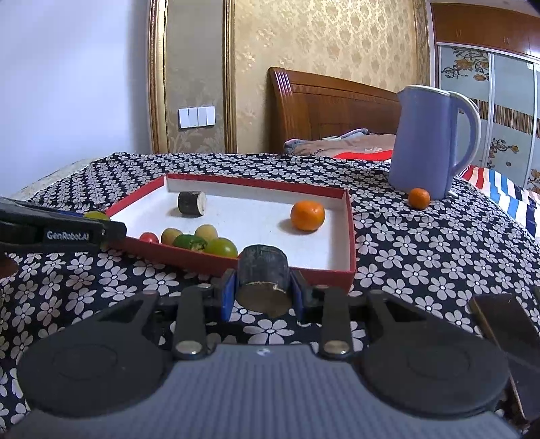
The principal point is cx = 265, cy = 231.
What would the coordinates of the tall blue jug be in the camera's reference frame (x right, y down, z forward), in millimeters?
333, -108, 430
